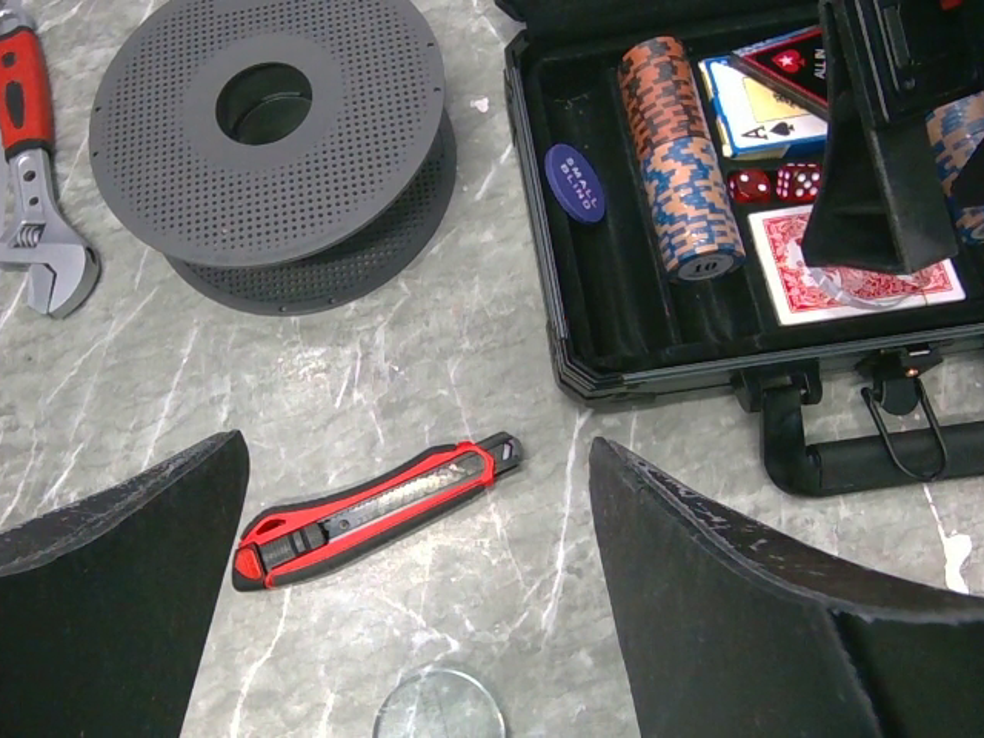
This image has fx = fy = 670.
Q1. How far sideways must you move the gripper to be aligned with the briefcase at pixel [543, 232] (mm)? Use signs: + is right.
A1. 55

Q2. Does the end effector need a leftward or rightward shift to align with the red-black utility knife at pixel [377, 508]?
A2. left

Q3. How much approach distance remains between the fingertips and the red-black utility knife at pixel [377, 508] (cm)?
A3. 8.0

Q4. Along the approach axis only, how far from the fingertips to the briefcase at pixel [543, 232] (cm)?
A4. 18.6

